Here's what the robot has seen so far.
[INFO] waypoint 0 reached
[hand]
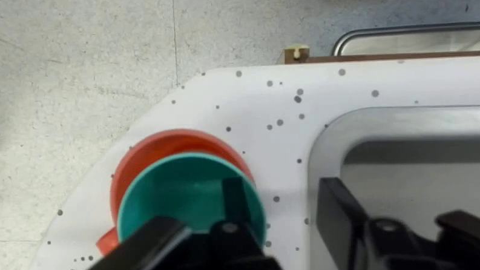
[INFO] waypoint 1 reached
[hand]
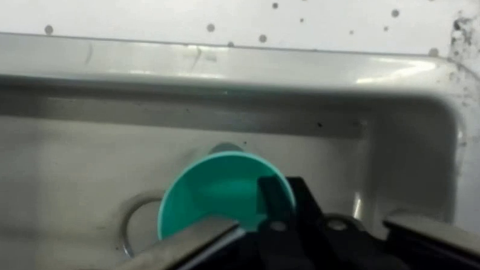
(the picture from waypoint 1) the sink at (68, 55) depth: 15.8 cm.
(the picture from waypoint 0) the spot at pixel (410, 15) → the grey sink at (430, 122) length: 59.9 cm.
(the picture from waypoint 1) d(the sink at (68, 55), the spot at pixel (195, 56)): 4.6 cm.
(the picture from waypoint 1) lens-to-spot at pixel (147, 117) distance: 22.6 cm.
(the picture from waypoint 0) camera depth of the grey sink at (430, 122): 20.6 cm.
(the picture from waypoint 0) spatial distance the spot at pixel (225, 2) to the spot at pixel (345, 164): 55.1 cm.
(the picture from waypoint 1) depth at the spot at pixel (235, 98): 22.3 cm.
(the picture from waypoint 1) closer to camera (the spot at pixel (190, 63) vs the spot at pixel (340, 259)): The spot at pixel (340, 259).
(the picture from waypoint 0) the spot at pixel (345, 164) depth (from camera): 27.4 cm.
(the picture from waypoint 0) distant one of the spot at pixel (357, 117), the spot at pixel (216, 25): The spot at pixel (216, 25).
